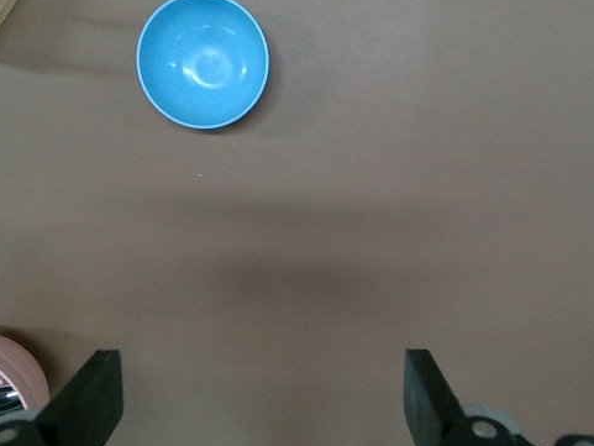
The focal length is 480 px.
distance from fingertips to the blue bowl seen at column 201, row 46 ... 42 cm
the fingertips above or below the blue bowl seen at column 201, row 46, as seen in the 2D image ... below
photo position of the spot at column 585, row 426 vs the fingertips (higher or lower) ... lower
